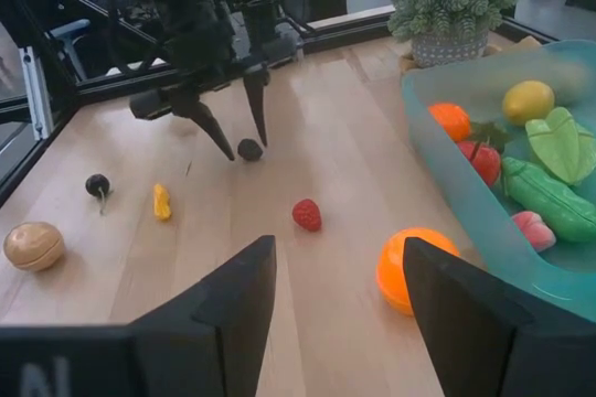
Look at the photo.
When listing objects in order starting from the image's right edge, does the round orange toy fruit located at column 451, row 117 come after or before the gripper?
before

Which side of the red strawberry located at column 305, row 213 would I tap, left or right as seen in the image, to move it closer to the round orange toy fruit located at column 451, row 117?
left

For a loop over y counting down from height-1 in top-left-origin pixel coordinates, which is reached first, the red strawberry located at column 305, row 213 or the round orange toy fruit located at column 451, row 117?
the red strawberry

